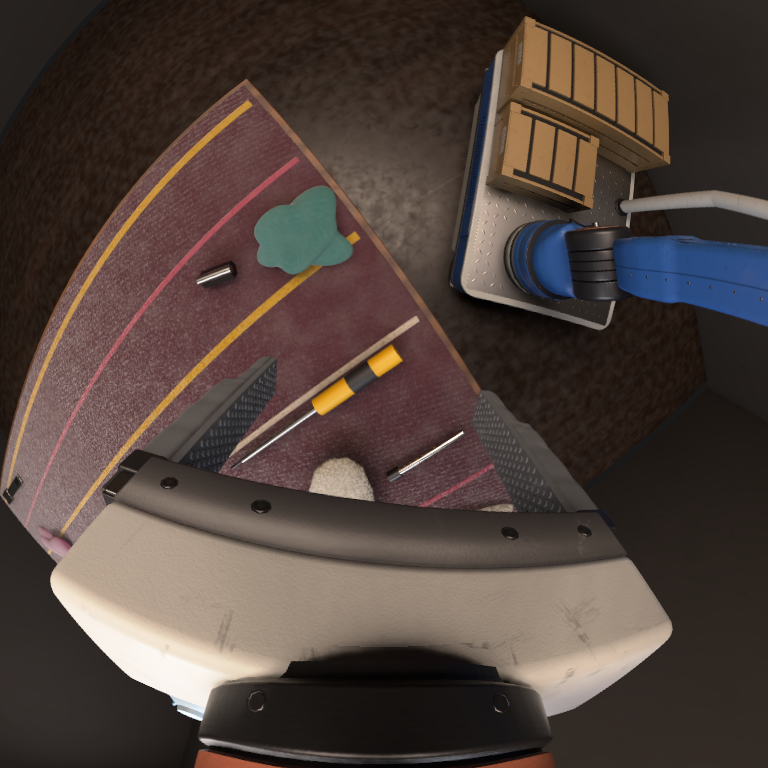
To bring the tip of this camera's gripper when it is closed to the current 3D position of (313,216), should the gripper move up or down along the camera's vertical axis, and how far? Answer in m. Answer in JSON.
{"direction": "up", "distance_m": 0.221}

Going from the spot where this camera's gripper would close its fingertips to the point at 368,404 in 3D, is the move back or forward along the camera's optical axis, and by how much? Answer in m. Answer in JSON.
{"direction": "forward", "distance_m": 0.287}

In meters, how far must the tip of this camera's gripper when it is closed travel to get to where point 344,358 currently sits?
0.270

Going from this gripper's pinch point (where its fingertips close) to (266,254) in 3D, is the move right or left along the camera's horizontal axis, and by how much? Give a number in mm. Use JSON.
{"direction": "left", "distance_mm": 152}

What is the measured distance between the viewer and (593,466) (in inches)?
56.18

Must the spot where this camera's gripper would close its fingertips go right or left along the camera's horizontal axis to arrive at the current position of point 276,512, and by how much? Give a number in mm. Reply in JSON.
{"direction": "left", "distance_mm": 19}

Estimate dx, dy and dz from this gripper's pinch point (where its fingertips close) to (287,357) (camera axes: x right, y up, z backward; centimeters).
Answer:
(-13.5, 4.3, -25.9)

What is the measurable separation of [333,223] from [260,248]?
0.338 ft

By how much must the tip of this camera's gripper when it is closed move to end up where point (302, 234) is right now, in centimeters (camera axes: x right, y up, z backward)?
(-10.1, 19.7, -18.5)

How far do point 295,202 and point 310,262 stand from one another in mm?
86

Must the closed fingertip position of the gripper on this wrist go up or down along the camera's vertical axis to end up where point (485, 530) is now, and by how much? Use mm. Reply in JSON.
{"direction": "down", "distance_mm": 30}

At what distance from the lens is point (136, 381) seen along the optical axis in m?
0.474

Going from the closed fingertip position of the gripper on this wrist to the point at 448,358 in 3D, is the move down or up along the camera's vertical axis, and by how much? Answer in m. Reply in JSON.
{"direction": "up", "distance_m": 0.041}

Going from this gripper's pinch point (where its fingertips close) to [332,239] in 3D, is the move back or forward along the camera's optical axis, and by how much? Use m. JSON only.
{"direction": "forward", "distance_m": 0.193}

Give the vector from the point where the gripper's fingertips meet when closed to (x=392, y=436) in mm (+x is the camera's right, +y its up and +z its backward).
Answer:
(17, -77, -307)

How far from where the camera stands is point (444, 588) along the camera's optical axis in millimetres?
54

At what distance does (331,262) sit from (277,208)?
4.11 inches

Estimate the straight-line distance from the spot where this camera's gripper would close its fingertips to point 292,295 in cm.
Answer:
28.8

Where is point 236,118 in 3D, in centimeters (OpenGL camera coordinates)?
(-21.1, 38.0, -34.0)

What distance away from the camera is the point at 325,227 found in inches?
15.50
